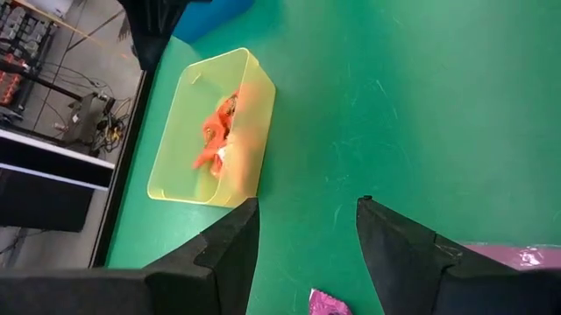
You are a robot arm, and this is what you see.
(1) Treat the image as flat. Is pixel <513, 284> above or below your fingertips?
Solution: Below
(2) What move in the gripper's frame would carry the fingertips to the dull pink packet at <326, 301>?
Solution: 2.7 cm right, 14.1 cm down, 9.0 cm forward
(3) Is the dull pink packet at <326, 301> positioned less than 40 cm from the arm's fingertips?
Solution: Yes
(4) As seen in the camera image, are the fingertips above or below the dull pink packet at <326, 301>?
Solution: Above
